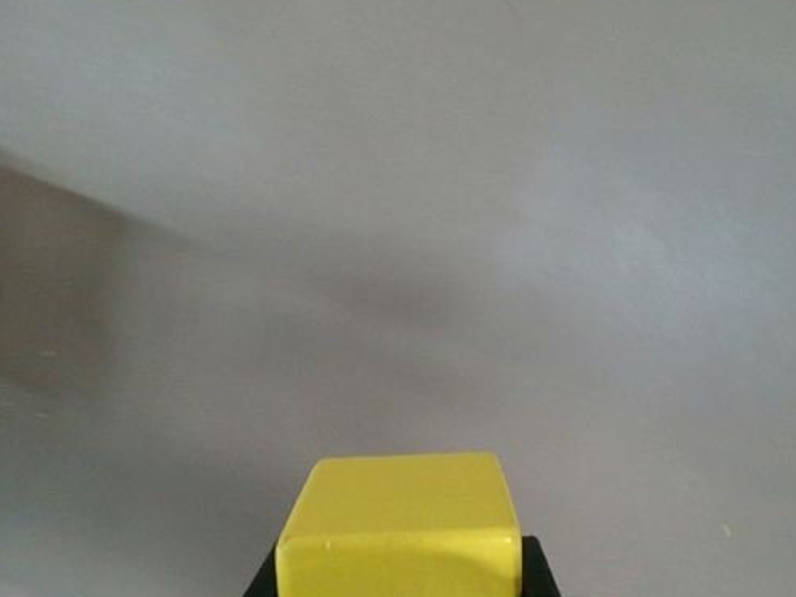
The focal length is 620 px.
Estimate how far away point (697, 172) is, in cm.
42.1
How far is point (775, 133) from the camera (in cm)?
41.1
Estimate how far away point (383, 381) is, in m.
0.47
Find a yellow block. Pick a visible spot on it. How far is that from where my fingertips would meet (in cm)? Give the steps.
Where the fingertips would meet: at (408, 565), depth: about 16.4 cm
Yellow block: at (398, 557), depth: about 12.4 cm
Forward = object depth - fingertip depth = 12.4 - 16.4 = -4.0 cm
Right of the fingertips: about 0.1 cm
Down from the fingertips: about -1.6 cm
Total distance = sqrt(forward^2 + right^2 + down^2) = sqrt((-4.0)^2 + 0.1^2 + (-1.6)^2) = 4.3 cm
